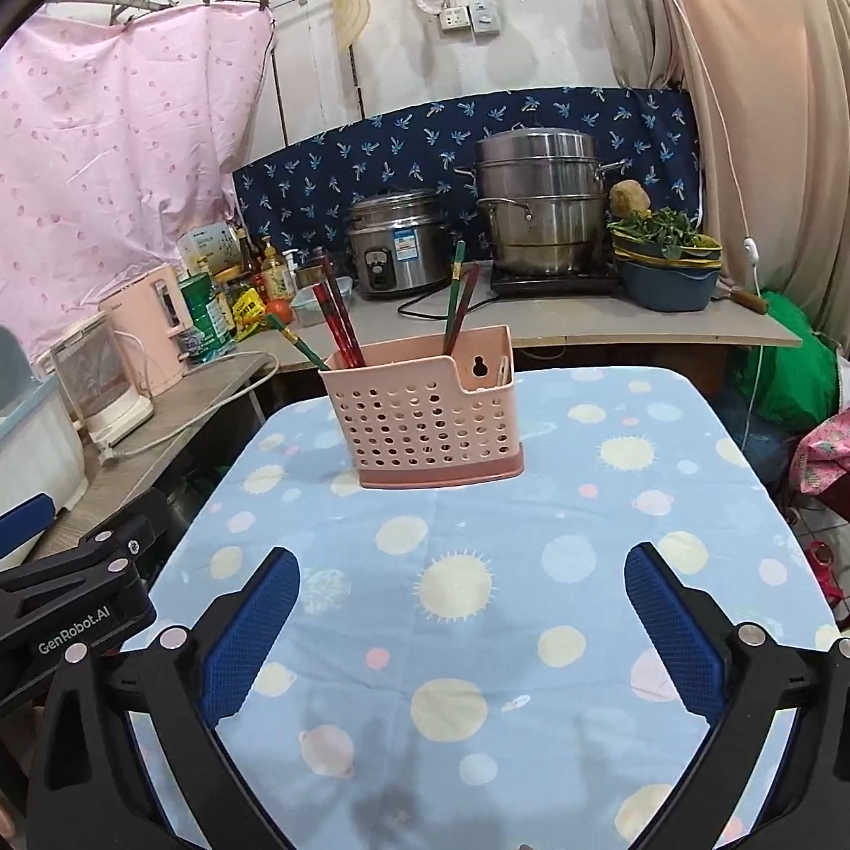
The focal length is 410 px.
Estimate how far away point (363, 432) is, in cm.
41.1
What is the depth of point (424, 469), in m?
0.427
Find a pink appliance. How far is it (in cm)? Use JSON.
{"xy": [149, 313], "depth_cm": 60.3}
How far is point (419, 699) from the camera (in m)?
0.247
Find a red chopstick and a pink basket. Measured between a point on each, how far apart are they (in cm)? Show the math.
Red chopstick: at (320, 287), depth ≈ 39.2 cm
Pink basket: at (422, 416), depth ≈ 38.9 cm
Offset across the image ≈ 17.9 cm
Depth offset = 39.2 - 38.9 = 0.3 cm
Distance = √(offset across the image² + depth offset²) = √(17.9² + 0.3²) = 17.9 cm
